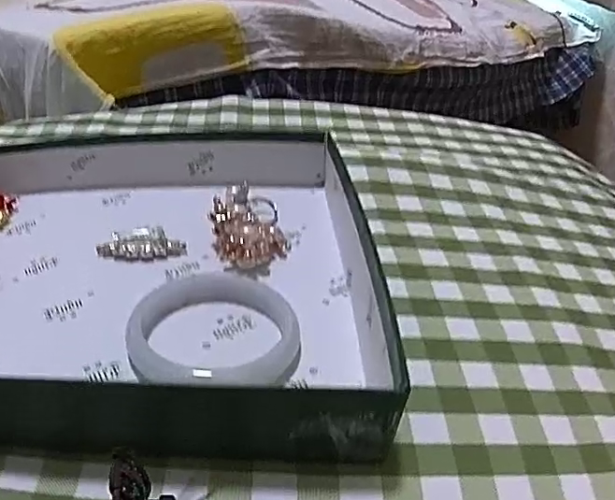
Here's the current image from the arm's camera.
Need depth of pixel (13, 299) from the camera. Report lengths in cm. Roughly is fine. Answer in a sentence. Seen from the camera, pixel (13, 299) lies at a depth of 24 cm.
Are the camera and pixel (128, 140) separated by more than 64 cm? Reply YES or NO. NO.
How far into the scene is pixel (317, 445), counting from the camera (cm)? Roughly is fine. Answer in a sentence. Pixel (317, 445) lies at roughly 18 cm from the camera.
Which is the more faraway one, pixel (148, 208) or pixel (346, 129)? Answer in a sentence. Comparing pixel (346, 129) and pixel (148, 208), the more distant object is pixel (346, 129).
